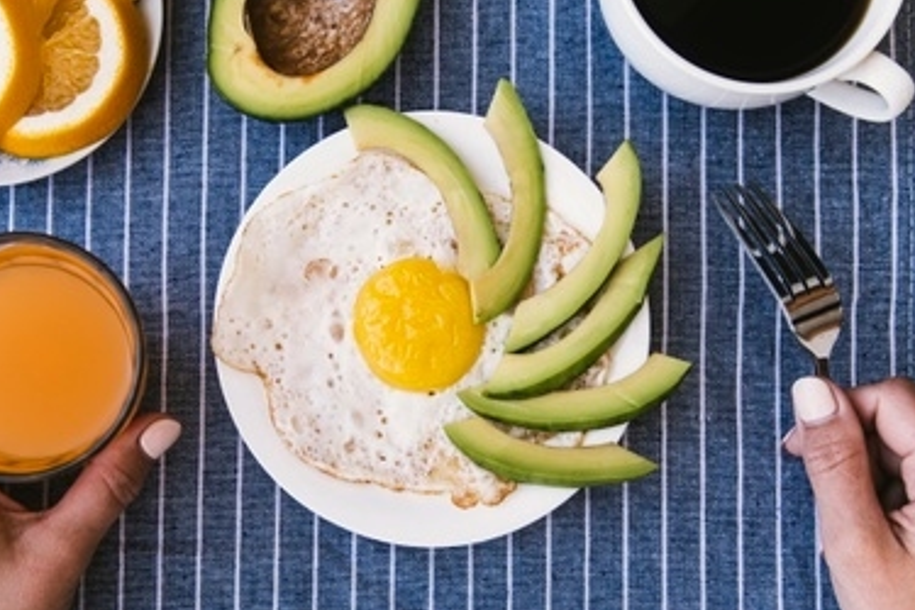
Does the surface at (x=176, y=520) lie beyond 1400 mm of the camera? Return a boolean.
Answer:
false
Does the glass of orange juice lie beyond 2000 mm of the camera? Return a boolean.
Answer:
false
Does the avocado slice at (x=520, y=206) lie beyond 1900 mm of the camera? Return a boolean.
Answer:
false
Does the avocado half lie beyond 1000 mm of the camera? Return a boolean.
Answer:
false
